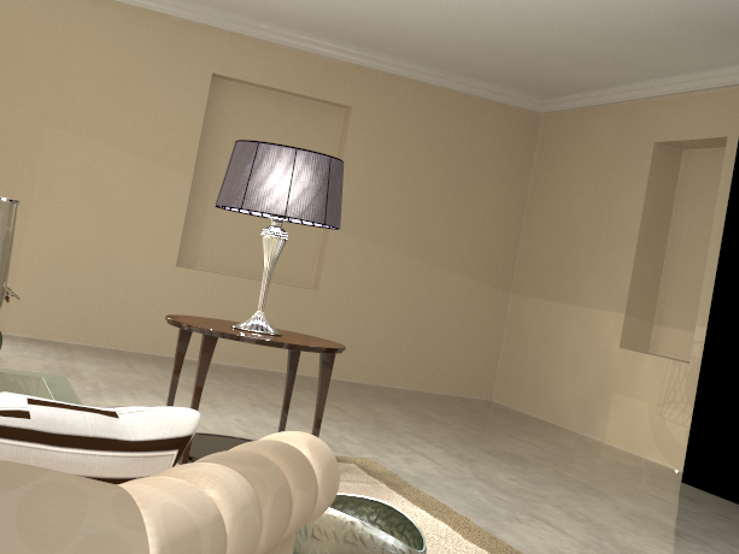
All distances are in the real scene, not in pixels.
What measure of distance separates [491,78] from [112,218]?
2902 mm

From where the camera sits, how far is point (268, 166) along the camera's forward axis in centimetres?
378

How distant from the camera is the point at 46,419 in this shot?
116 cm

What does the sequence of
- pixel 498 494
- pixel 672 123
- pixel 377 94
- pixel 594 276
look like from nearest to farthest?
pixel 498 494 < pixel 672 123 < pixel 594 276 < pixel 377 94

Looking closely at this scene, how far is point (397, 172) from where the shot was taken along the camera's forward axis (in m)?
7.76

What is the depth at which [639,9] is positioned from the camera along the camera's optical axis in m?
5.36

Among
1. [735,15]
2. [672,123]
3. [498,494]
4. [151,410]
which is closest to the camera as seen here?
[151,410]

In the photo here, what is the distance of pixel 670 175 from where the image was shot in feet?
22.4

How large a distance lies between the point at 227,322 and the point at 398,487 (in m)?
0.92

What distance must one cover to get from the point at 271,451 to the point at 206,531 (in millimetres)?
324

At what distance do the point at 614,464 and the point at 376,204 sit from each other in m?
2.73

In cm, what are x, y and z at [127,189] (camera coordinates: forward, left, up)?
(707, 160, 58)

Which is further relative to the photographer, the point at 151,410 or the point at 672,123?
the point at 672,123

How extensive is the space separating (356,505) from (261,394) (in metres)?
3.96

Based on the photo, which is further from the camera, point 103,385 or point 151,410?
point 103,385

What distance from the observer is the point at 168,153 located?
7151mm

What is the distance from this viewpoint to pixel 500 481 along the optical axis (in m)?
4.71

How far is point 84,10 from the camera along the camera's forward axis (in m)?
6.89

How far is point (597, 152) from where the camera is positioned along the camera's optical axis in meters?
7.38

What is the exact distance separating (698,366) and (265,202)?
10.8ft

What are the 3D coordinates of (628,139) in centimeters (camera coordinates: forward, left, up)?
(705, -173, 92)

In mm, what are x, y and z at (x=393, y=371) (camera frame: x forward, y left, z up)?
(7859, -178, -691)

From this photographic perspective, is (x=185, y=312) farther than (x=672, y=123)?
Yes
